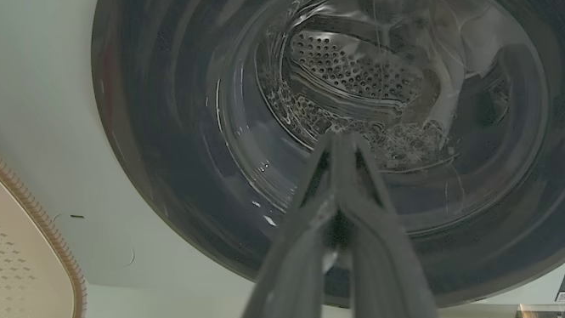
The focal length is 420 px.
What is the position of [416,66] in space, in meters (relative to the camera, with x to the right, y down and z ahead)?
(0.127, -0.087, 0.377)

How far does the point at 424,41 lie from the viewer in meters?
0.355

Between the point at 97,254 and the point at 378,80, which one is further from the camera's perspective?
the point at 97,254

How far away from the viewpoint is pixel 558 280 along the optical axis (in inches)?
17.05

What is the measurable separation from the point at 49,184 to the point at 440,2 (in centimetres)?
47.9

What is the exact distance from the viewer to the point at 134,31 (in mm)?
346

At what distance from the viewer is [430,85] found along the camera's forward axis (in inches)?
15.10

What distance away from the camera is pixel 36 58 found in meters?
0.413

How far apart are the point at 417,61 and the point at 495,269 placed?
0.775ft

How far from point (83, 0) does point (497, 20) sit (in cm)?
34.4

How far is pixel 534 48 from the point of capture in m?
0.297

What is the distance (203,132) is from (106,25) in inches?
4.83

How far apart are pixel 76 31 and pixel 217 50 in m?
0.127

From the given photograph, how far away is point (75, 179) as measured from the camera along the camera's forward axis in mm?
510

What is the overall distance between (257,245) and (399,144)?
0.191 m

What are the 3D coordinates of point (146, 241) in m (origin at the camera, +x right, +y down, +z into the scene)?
(-0.169, 0.104, 0.553)

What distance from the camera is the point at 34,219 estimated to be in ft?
1.429

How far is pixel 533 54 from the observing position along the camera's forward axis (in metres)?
0.302

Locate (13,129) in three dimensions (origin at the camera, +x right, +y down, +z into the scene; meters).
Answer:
(-0.291, -0.033, 0.481)

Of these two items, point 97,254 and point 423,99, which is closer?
point 423,99

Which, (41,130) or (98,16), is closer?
(98,16)
